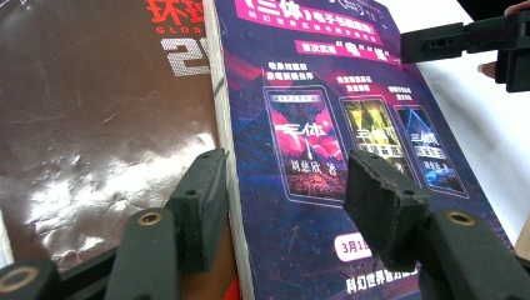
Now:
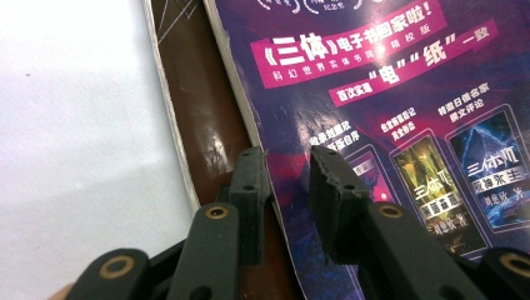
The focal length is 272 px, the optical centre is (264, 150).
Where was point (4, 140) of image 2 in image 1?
out of view
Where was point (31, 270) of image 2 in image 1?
out of view
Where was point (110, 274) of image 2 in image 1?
on the gripper
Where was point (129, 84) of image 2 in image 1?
out of view
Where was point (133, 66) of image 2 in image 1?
out of view
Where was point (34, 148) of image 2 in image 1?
out of view
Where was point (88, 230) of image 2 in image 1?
out of view
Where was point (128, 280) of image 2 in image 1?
on the gripper
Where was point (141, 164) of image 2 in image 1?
out of view
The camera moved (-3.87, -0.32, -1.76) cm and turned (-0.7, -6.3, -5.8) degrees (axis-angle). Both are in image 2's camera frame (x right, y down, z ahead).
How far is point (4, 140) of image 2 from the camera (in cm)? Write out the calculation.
Match in image 1: out of view, so can't triangulate
Depth by eye ≈ 9.3 cm
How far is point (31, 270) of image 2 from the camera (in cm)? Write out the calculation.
Match in image 1: out of view, so can't triangulate
Depth by eye ≈ 8.3 cm
